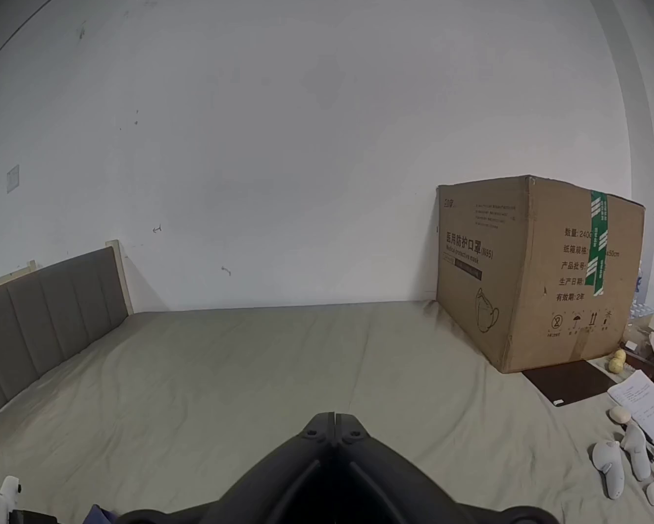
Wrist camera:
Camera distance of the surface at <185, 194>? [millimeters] 1134 millimetres.
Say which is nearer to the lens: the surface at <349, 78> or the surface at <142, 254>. The surface at <349, 78>.
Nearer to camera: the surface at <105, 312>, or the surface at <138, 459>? The surface at <138, 459>.
